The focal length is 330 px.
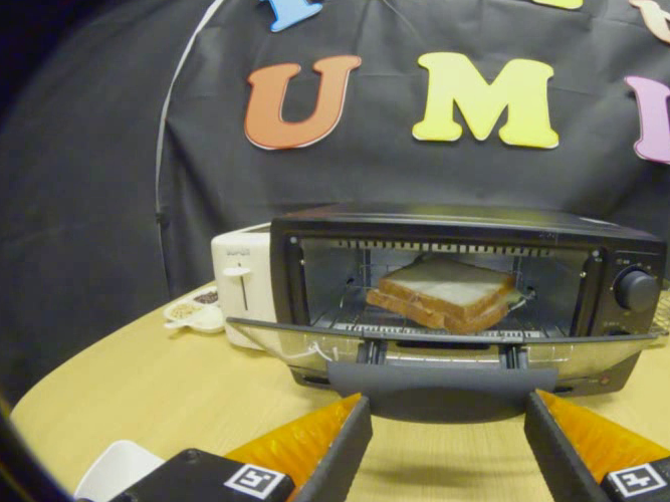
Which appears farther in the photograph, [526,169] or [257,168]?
[257,168]

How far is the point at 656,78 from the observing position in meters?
0.467

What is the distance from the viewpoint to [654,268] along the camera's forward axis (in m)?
0.163

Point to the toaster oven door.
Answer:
(443, 345)

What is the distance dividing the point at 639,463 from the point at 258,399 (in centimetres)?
28.5

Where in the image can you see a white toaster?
[242,285]

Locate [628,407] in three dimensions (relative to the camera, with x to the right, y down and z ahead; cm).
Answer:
(23.5, 15.3, 16.3)

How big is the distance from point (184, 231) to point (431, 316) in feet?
2.805

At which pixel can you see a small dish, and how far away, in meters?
(195, 312), 0.480 meters

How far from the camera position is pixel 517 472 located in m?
0.147

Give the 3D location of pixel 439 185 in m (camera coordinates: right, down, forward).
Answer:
(0.221, -0.170, 0.689)

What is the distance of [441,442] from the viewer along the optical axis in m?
0.199

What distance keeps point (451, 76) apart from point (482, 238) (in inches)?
28.11

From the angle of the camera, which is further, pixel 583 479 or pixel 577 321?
pixel 577 321

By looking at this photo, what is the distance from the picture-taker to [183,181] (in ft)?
2.910

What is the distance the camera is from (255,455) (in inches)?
3.63

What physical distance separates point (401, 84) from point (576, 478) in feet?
2.860

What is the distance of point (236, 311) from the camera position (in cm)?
37.4

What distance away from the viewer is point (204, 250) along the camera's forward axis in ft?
2.912

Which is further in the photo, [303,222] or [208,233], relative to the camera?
[208,233]
